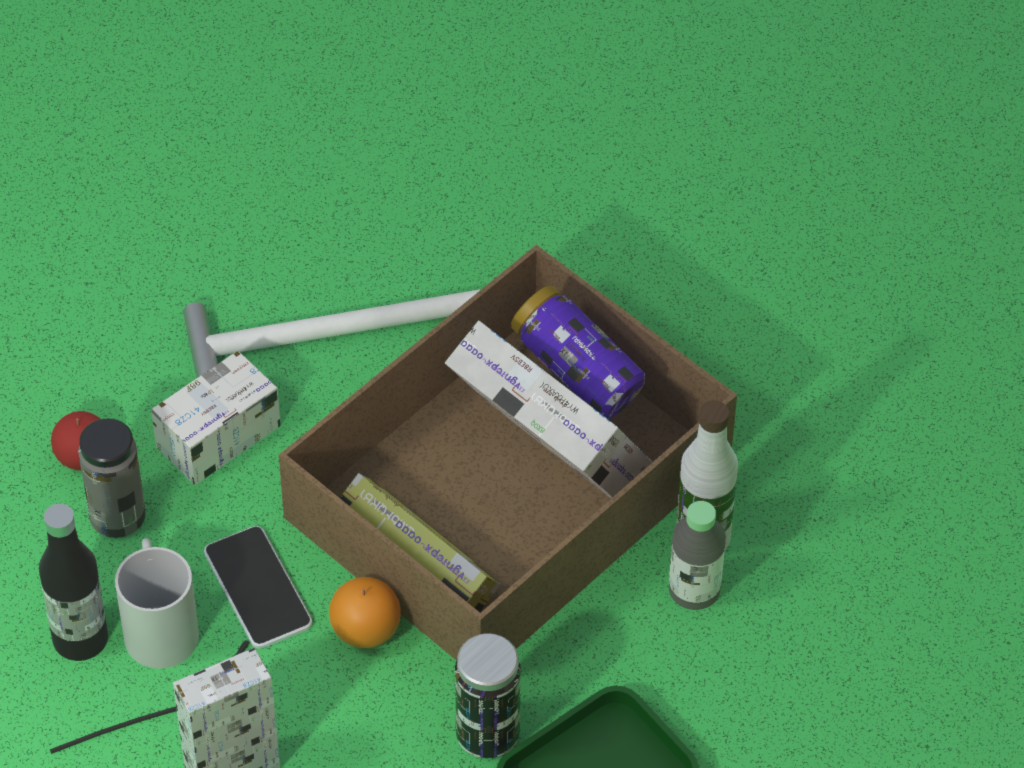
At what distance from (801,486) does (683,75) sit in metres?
0.613

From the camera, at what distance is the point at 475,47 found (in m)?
4.173

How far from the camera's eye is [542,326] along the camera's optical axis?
12.248ft

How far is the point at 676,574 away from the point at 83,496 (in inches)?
26.08

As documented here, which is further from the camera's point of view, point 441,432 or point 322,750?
point 441,432

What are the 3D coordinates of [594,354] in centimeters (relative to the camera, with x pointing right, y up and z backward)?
(8.9, 3.2, -371.9)

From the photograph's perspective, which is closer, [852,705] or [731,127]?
[852,705]

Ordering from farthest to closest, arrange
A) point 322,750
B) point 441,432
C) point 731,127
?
point 731,127 → point 441,432 → point 322,750

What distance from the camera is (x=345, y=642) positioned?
143.41 inches

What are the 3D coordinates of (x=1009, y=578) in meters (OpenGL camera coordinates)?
(0.539, -0.211, -3.722)

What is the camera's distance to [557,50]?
13.684 feet

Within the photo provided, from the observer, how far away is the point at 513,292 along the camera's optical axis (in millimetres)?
3852

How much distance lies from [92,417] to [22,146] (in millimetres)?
456

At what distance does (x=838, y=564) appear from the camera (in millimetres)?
3731

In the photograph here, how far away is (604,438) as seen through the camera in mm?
3628

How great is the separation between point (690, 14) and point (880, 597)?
86.6cm

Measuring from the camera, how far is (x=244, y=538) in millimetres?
3736
